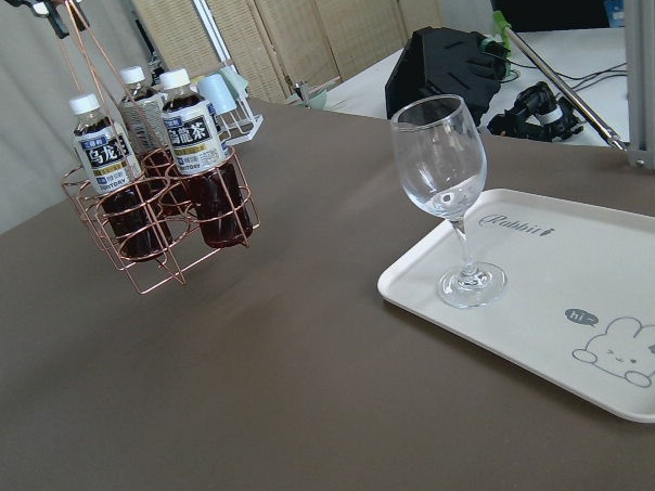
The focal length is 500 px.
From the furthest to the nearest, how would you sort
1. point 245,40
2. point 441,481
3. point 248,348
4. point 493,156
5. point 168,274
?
point 245,40 → point 493,156 → point 168,274 → point 248,348 → point 441,481

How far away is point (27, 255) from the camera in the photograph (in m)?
0.84

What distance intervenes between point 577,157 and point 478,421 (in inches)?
19.75

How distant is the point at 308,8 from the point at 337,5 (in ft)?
0.56

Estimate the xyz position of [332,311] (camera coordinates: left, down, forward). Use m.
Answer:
(-0.005, 0.073, 0.554)

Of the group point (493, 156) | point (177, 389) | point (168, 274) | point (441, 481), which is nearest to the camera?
point (441, 481)

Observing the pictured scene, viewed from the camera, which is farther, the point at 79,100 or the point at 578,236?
the point at 578,236

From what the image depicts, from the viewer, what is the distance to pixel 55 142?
1749 mm

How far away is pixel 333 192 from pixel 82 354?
43.1cm

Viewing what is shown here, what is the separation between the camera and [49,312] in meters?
0.67

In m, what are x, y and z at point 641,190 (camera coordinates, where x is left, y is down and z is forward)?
(-0.394, -0.069, 0.632)

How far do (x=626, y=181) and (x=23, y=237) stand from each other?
0.98 meters

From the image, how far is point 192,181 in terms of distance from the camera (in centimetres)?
54.7

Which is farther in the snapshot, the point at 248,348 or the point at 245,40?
the point at 245,40

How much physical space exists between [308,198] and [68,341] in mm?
399

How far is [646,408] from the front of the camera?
1.244ft

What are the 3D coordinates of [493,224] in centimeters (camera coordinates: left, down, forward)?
(-20.8, -2.6, 62.8)

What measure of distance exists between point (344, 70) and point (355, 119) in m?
1.07

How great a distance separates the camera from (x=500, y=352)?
17.87 inches

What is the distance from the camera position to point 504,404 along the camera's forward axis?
40.9 cm

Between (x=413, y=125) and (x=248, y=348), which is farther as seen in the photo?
(x=248, y=348)

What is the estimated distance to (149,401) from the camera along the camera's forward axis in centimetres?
49.0

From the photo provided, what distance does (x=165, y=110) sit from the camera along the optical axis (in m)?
0.52
